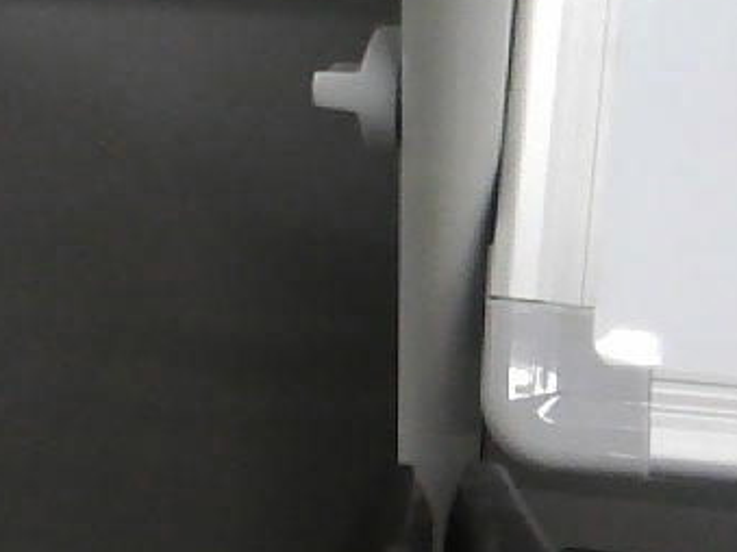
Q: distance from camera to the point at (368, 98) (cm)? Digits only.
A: 20.5
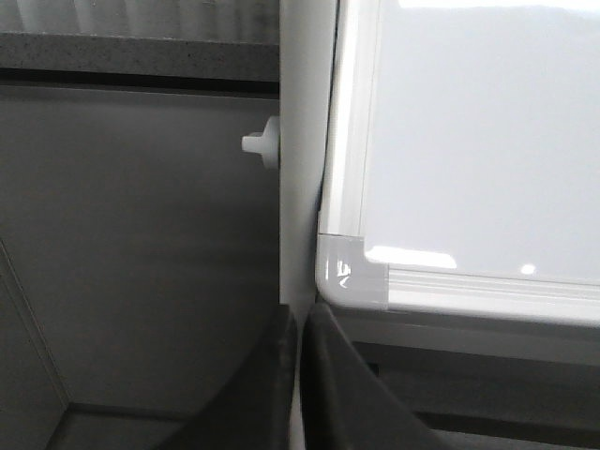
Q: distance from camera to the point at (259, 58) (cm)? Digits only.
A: 49.8
